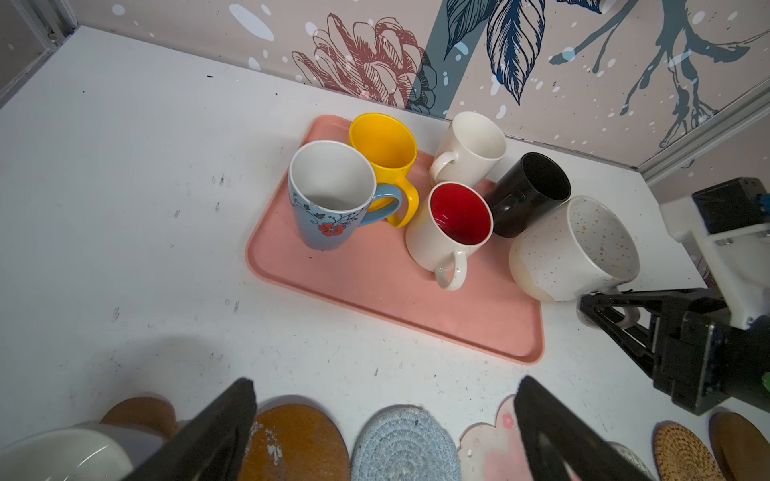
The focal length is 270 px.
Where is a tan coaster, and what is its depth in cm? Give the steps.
Position in the image: (141, 412)
Opposite edges: (114, 406), (176, 422)
Size in pixels = √((176 − 114)² + (422 − 406)²) = 64 px
Real size ≈ 4.9 cm
Distance from the camera = focal length × real size / size in pixels = 270 × 4.9 / 64 = 20.7 cm
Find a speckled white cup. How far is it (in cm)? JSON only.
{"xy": [574, 249], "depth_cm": 25.6}
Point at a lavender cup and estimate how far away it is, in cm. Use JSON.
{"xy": [62, 454], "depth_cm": 14.7}
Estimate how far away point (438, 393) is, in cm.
29.6
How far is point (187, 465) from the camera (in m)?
0.064
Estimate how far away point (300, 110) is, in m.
0.431
